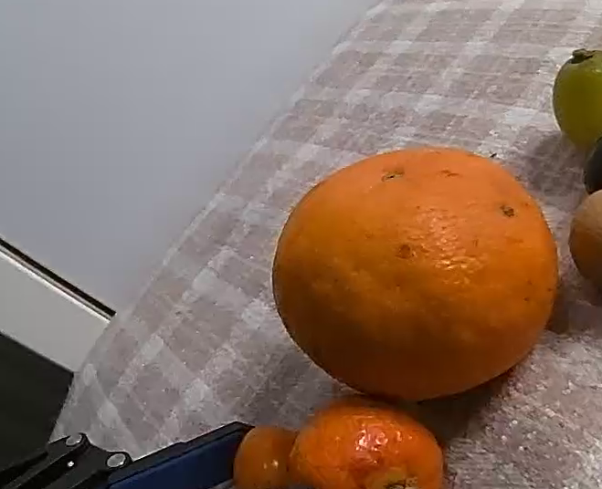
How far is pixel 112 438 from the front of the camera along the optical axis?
0.783ft

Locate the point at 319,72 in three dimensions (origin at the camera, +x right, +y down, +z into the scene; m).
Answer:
(0.009, -0.103, 0.324)

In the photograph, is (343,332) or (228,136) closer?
(343,332)

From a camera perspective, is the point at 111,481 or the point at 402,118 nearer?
the point at 111,481

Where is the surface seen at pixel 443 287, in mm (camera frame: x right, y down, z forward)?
(30, 9, 115)

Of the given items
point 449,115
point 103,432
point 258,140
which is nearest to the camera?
point 449,115

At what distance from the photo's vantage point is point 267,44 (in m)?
0.337

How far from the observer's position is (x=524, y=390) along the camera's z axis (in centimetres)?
13.5

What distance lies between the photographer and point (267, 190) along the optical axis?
0.900ft

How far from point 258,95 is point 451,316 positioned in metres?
0.259

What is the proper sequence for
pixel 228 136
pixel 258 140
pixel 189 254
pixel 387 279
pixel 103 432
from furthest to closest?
pixel 228 136 > pixel 258 140 > pixel 189 254 > pixel 103 432 > pixel 387 279

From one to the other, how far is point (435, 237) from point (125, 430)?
17.9 centimetres

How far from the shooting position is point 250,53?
1.093ft

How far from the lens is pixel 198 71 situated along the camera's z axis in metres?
0.319

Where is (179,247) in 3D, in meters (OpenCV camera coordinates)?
(-0.065, 0.000, 0.300)

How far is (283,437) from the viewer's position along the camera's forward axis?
0.522 ft

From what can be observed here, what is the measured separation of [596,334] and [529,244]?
0.117ft

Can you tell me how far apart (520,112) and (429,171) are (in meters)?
0.092

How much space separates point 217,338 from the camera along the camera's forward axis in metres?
0.230

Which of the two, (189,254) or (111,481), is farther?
(189,254)

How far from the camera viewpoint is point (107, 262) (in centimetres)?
32.0

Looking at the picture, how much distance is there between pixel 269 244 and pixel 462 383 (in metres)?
0.134

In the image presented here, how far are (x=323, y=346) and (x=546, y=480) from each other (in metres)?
0.063
